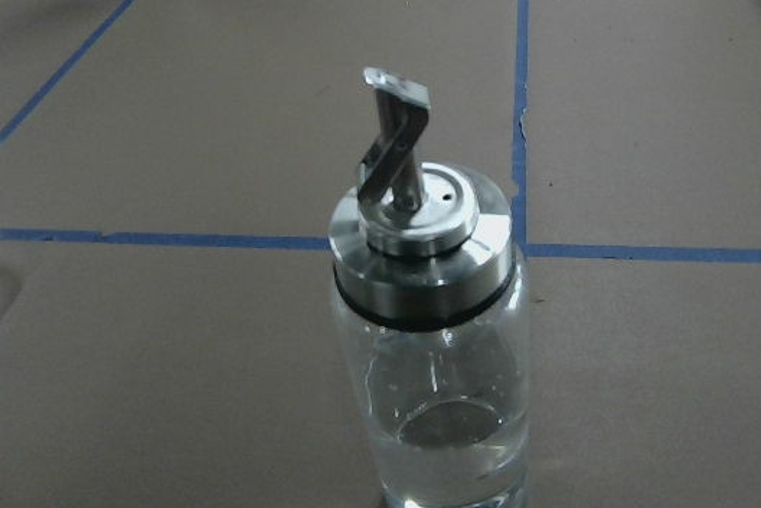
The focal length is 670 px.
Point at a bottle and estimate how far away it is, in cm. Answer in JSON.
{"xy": [430, 289], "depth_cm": 16.8}
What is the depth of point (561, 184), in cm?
43.6
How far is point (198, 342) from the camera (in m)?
0.358
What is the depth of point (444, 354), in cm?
18.1
